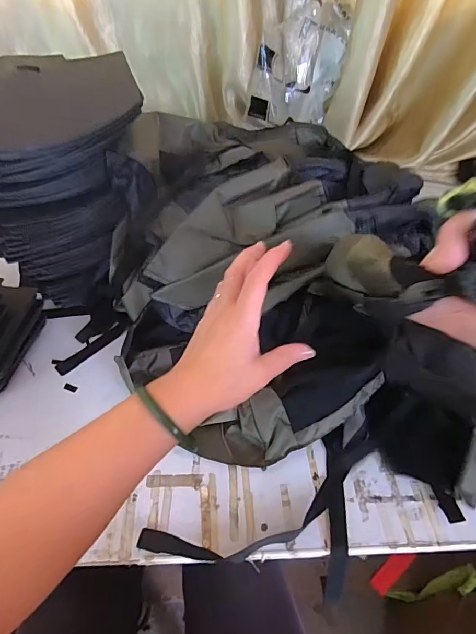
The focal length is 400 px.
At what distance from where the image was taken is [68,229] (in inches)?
21.73

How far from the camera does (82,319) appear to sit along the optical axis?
2.168 feet

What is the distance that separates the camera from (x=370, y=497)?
504mm

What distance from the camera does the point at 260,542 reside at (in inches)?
18.19

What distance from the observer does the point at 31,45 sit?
776 millimetres

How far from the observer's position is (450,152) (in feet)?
3.134

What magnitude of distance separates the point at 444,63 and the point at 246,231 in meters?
0.648

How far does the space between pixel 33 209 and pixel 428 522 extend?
0.632 meters

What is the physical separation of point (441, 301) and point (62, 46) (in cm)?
90.5

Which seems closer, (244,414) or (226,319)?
(226,319)

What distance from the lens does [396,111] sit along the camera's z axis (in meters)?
0.893

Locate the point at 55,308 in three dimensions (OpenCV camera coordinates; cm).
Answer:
(-28.9, -1.4, 62.5)

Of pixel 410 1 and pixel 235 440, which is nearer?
pixel 235 440

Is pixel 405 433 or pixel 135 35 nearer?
pixel 405 433

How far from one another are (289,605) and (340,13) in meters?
0.985

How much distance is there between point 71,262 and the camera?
1.919 ft

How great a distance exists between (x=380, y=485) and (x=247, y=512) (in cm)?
17.6

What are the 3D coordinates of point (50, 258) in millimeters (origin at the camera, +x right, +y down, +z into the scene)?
(-267, -84, 564)

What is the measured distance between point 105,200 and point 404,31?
65.3 cm

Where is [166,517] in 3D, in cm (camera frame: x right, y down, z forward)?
(-8.4, 23.7, 47.2)

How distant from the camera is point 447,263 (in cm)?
20.4

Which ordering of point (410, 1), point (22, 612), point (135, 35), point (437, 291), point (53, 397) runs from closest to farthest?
point (437, 291) < point (22, 612) < point (53, 397) < point (410, 1) < point (135, 35)

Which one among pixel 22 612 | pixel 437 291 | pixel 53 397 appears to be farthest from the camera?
pixel 53 397
